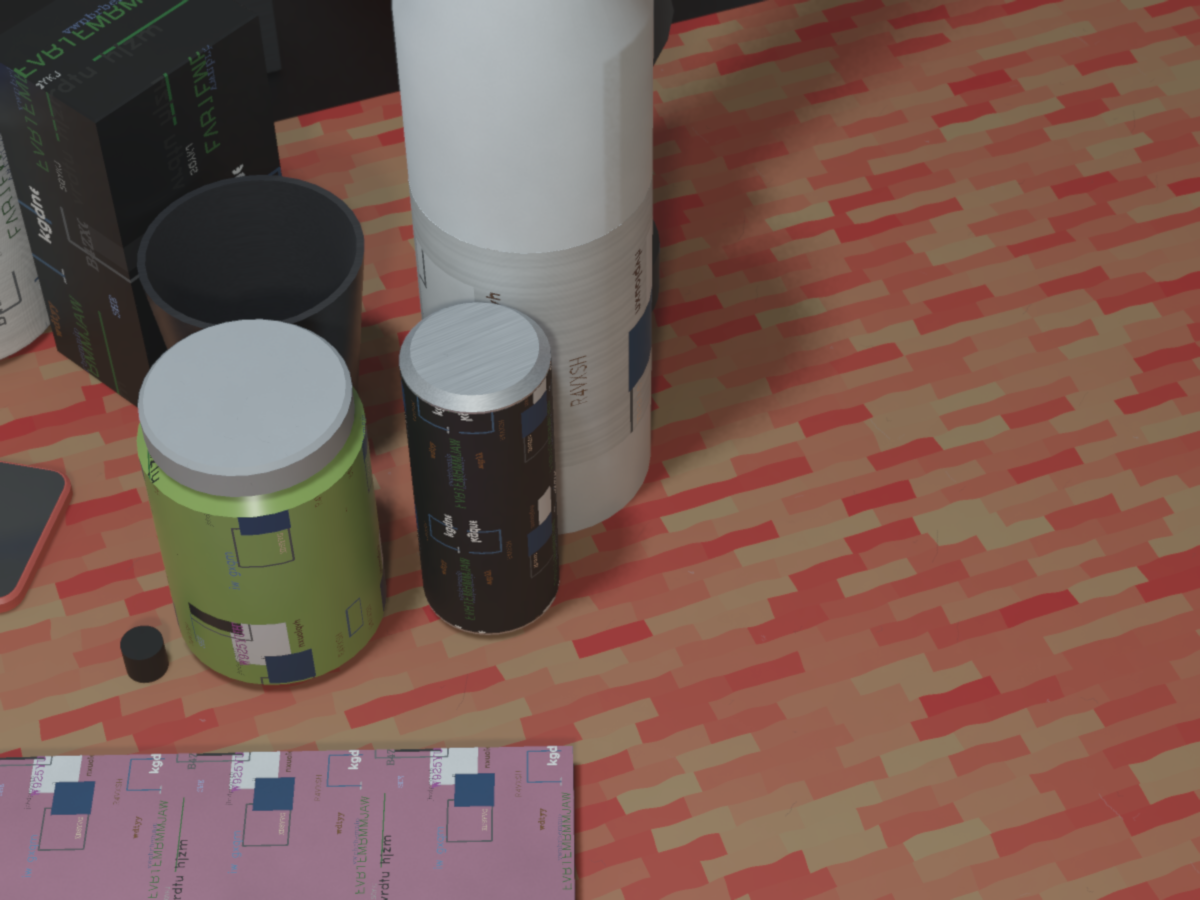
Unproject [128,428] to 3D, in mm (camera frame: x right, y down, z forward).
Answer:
(-195, -9, 991)

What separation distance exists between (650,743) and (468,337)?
16.8cm

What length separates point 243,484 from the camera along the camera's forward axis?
2.676ft

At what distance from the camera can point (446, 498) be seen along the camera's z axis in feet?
2.813

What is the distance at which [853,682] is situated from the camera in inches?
35.49

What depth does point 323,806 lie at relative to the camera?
853 millimetres

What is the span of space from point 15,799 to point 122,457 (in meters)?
0.175

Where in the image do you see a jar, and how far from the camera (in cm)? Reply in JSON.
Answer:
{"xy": [263, 500], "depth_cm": 82.4}

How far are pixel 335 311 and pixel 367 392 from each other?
4.51 inches

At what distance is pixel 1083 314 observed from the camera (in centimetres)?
102.9

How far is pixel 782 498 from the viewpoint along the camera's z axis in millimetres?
962

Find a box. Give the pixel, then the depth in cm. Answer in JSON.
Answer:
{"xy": [124, 152], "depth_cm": 88.9}

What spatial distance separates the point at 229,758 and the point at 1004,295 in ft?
1.299

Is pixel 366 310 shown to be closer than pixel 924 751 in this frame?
No

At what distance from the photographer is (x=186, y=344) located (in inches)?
33.49

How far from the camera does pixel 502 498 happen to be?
85.5 cm

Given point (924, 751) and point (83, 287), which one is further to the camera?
point (83, 287)

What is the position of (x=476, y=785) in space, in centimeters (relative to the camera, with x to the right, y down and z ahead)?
(-4.4, 12.0, 85.8)
